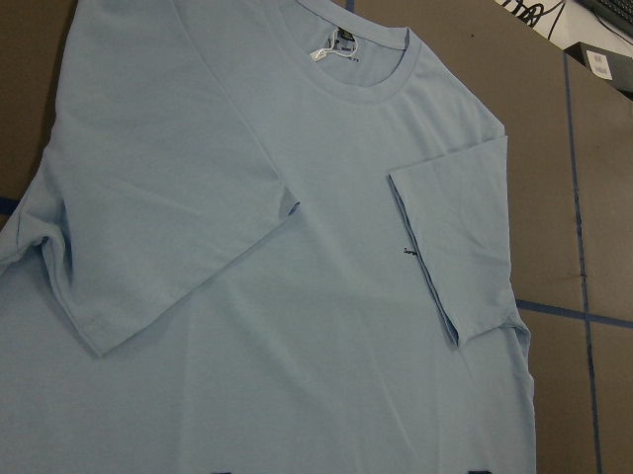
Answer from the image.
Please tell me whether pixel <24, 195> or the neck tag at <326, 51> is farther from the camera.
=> the neck tag at <326, 51>
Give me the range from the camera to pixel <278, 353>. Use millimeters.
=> 341 millimeters
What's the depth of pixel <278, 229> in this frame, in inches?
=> 14.2 inches
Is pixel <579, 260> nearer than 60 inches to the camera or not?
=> yes
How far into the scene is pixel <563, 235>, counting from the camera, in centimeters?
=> 59.9 centimeters
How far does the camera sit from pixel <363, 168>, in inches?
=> 16.6 inches
